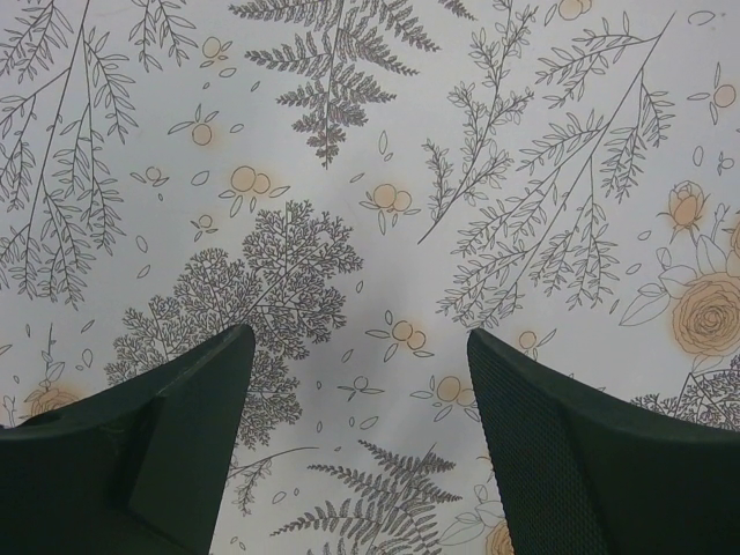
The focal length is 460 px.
How far is the spot at pixel column 206, row 246 from where the picture was taken? Round it. around 20 cm
Checking: how far is the spot at pixel column 220, row 435 from the spot at pixel column 596, row 404? Round it. around 9 cm
Is it the spot at pixel column 220, row 435 or the spot at pixel column 582, row 357 that's closer to the camera? the spot at pixel column 220, row 435
Can you measure the spot at pixel column 639, row 302 to the spot at pixel column 206, row 246? Round it. around 20 cm
Depth estimate for the spot at pixel column 596, row 404, please. Round it. around 8 cm
